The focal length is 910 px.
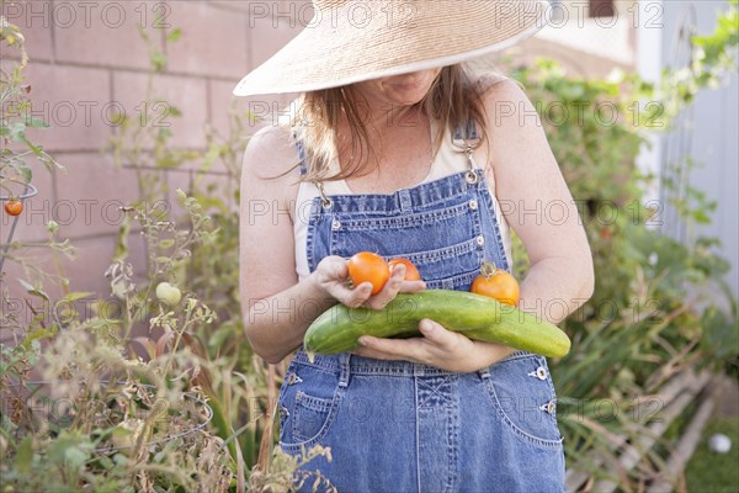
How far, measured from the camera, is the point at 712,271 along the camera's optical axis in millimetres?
5668

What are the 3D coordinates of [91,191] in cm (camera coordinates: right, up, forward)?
(-100, 20, 328)

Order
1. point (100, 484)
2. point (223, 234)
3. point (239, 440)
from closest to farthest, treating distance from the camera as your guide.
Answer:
1. point (100, 484)
2. point (239, 440)
3. point (223, 234)

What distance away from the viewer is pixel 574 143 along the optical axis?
17.9 feet

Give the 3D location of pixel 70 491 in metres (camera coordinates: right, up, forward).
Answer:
(-0.46, -0.38, 1.42)

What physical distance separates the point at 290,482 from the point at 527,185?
35.8 inches

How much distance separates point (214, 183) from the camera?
12.6ft

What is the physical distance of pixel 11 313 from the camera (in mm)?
2002

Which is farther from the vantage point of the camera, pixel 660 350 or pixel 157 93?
pixel 660 350

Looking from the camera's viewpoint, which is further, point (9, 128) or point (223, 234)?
point (223, 234)

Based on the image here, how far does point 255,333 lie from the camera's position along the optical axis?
84.6 inches

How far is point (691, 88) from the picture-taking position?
5496mm

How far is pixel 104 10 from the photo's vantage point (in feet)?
10.9

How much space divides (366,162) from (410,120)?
0.53 feet

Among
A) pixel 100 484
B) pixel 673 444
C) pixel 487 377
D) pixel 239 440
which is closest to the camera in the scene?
pixel 100 484

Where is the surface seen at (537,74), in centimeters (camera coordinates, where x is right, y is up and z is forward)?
(108, 110, 588)

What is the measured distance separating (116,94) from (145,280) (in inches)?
28.5

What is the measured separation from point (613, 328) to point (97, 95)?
285 centimetres

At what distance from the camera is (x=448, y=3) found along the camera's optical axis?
2004 millimetres

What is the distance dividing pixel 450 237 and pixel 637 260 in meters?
3.31

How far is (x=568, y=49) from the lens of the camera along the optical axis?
8898 mm

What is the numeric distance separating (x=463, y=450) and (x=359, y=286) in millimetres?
490

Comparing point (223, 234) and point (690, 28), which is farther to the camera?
point (690, 28)
